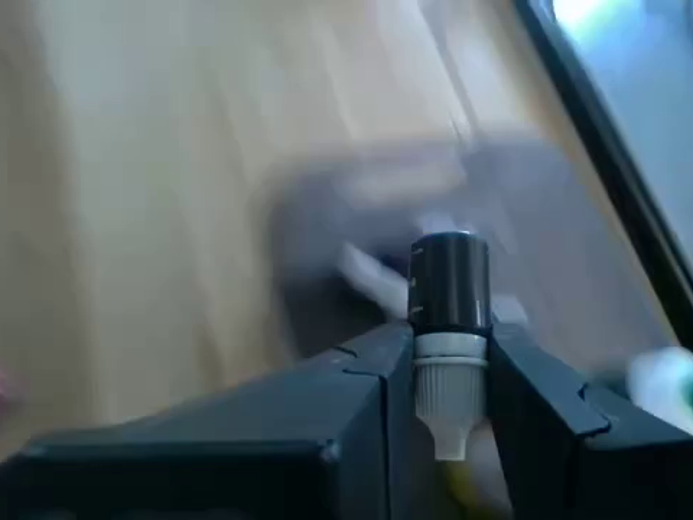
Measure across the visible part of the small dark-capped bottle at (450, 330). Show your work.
Physical size ≈ 4.7 cm
Opposite edges: (445, 233), (457, 460)
Size in the image = √((457 - 445)² + (460 - 233)²) = 227 px
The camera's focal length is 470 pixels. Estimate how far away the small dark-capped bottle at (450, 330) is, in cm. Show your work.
Distance = focal length · physical size / size in the image = 470 · 4.7 / 227 = 9.7 cm
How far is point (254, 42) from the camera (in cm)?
27.6
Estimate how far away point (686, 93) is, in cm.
242.4
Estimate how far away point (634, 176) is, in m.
0.336
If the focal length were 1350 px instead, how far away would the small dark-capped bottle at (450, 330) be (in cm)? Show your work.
Distance = focal length · physical size / size in the image = 1350 · 4.7 / 227 = 28.0 cm
